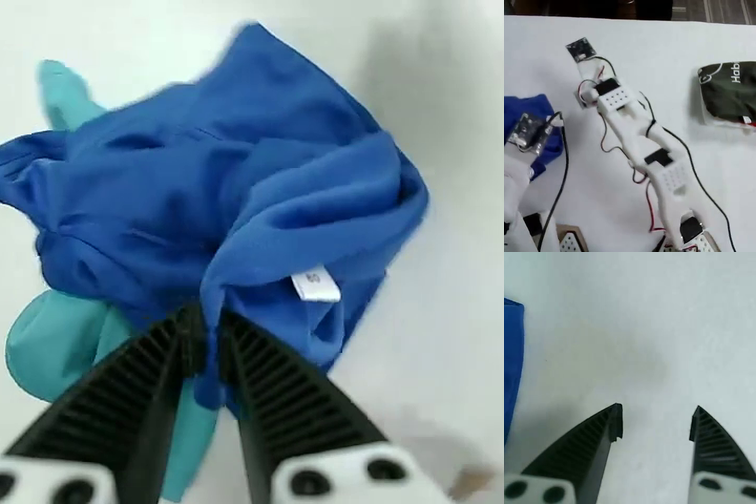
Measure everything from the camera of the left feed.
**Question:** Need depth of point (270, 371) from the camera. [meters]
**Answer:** 0.103 m

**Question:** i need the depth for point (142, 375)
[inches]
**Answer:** 4.0 in

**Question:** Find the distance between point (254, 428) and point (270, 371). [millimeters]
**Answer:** 16 mm

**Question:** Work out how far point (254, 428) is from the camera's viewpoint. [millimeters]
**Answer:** 89 mm

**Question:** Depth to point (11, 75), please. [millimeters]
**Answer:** 387 mm

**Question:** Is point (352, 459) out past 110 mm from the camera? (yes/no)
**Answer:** No

